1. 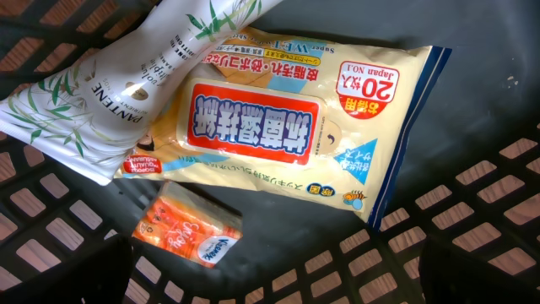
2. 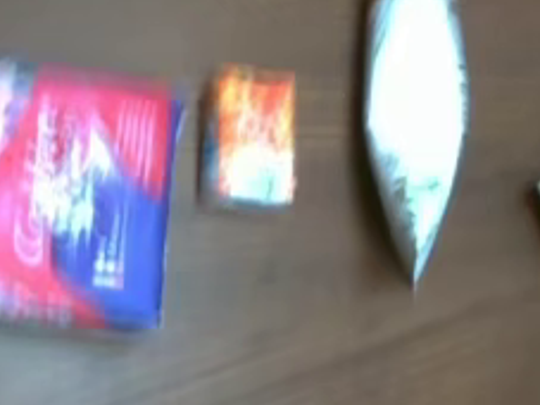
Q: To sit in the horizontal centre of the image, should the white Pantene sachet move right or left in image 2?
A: left
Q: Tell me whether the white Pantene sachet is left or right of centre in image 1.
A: left
